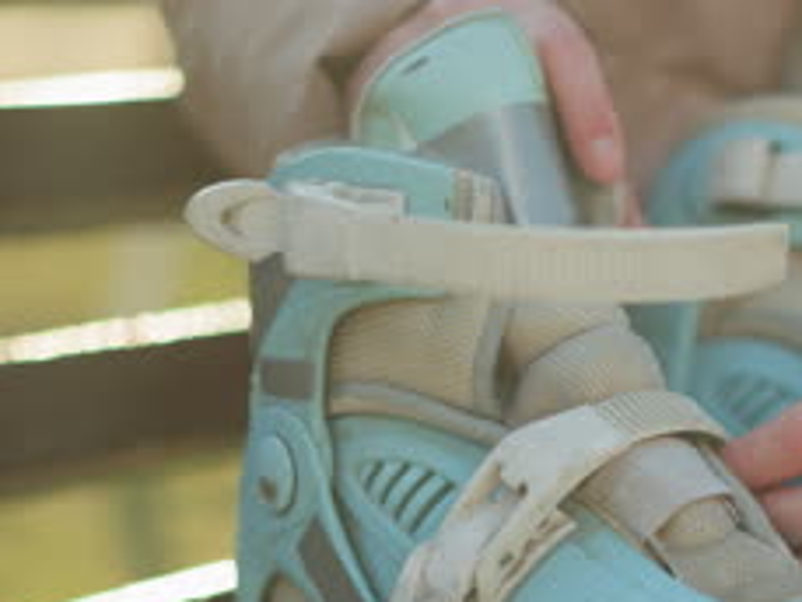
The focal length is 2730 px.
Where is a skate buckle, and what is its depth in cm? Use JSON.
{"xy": [481, 250], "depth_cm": 85.8}
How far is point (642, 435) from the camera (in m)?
0.903
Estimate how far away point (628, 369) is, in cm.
92.9
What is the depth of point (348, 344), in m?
0.956
